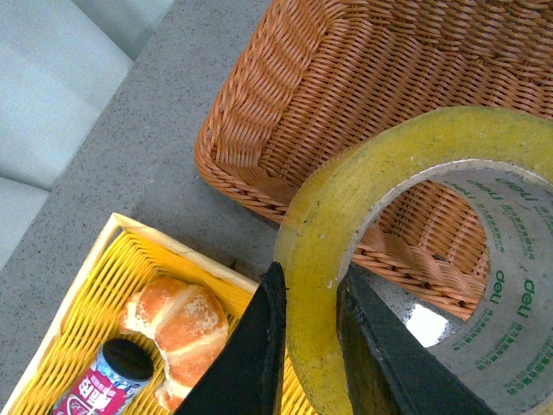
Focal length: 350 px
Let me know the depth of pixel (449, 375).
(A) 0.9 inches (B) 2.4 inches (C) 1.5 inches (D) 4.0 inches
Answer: B
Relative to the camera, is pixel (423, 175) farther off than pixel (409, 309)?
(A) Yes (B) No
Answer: B
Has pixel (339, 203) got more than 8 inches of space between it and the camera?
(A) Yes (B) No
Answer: B
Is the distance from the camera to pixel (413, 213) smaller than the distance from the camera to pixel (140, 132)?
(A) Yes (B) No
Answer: A
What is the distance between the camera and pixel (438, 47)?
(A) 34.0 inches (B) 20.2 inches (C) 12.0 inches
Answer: C
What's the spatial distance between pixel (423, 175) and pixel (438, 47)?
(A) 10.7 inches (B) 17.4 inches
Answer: A
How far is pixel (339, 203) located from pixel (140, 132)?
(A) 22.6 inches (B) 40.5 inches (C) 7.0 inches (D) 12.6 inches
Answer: D
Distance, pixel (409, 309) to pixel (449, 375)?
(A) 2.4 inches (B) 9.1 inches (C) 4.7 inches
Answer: B
